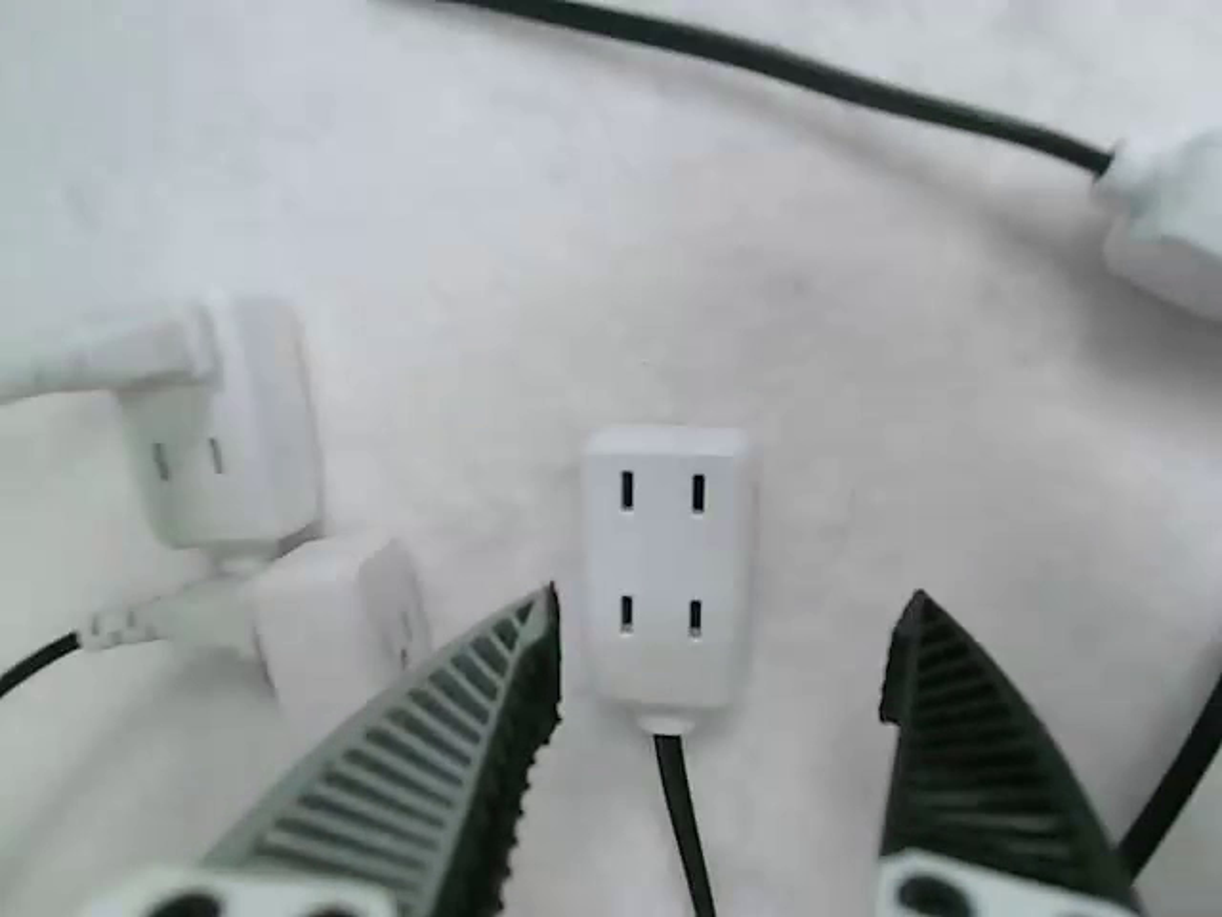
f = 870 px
Q1. I'm curious how wide the white outlet socket at pixel (667,566) is. Answer in inches.
A1. approximately 1.1 inches

Q2. Tell me the distance from the camera to the white outlet socket at pixel (667,566). Answer in inches.
A2. approximately 5.5 inches

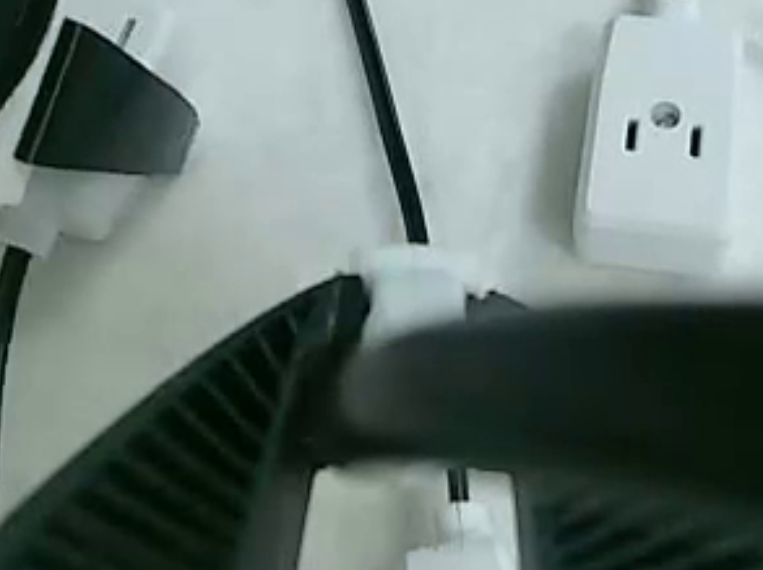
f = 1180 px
Q3. I'm curious how wide the corded socket at pixel (662,139) is. Answer in inches.
A3. approximately 1.0 inches

Q4. Tell me the distance from the camera to the corded socket at pixel (662,139). Answer in inches.
A4. approximately 8.6 inches

